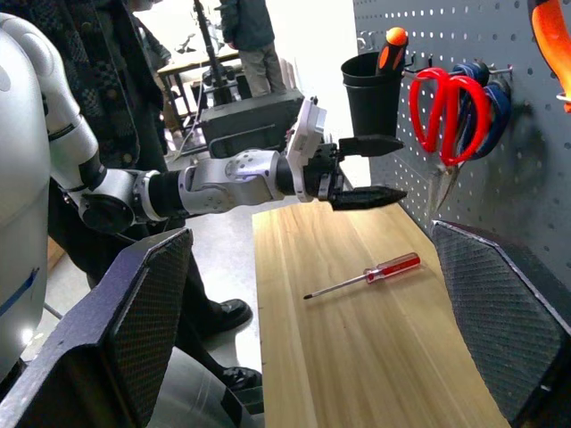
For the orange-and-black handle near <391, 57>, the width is 2.6 cm.
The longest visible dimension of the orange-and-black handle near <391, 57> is 5.0 cm.
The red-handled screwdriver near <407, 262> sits 50.7 cm from the camera.
